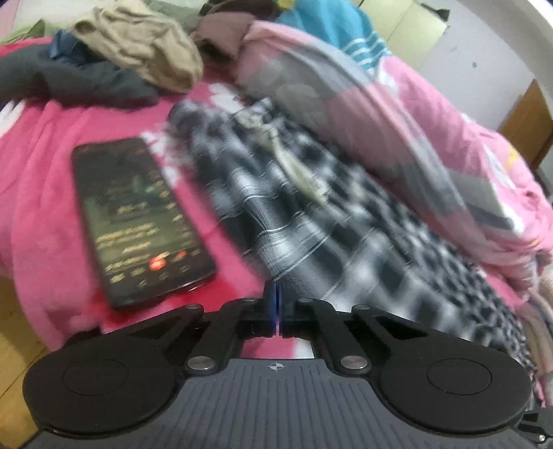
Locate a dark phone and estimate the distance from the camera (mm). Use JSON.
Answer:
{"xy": [138, 214], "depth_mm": 157}

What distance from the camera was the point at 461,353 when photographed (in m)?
0.06

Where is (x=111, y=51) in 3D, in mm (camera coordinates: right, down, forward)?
(-203, -216, 212)

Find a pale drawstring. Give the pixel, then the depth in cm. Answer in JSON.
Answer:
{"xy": [297, 166], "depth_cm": 31.0}

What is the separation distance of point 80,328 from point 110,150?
14.6 centimetres

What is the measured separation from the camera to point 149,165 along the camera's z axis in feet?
0.63

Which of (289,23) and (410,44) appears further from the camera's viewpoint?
(410,44)

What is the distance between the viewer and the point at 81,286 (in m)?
0.12

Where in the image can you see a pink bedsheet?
(41,155)

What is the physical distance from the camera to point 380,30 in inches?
61.09

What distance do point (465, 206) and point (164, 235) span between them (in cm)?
54.5

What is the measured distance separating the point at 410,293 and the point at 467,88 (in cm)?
268.8

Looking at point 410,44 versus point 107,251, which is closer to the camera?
point 107,251

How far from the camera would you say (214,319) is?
86 millimetres

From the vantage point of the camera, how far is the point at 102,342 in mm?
61

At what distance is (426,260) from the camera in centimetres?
34.6

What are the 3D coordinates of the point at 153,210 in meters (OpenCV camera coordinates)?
(-0.086, -0.012, 0.165)

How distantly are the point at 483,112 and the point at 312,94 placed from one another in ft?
8.39

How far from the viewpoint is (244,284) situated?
166 mm

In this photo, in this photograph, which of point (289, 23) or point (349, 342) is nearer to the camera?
point (349, 342)
